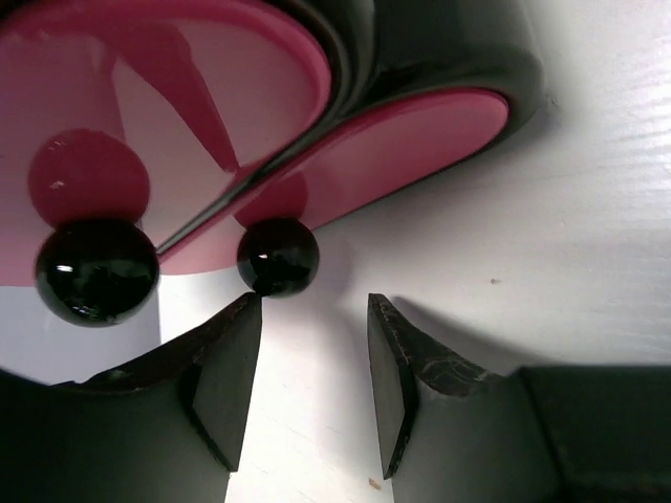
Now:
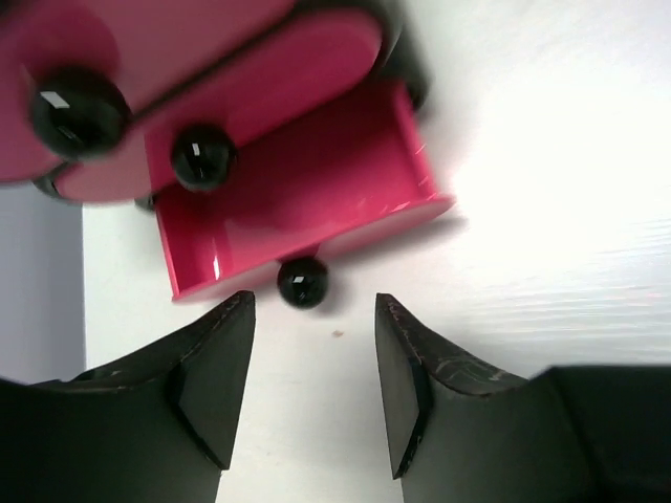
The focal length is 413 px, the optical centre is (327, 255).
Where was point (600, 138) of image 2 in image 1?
out of view
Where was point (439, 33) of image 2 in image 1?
out of view
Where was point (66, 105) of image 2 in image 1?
moved
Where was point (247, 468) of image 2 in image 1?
out of view
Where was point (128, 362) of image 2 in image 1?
on the gripper
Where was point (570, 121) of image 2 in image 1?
out of view
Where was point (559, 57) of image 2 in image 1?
out of view
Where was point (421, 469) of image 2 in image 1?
on the gripper
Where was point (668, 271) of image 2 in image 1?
out of view
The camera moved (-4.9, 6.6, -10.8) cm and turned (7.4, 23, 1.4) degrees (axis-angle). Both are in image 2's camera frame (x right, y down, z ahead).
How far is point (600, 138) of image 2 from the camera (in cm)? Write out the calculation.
Match in image 1: out of view, so can't triangulate
Depth: about 19.9 cm
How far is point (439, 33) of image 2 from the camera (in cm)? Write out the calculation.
Match in image 1: out of view, so can't triangulate
Depth: about 23.5 cm
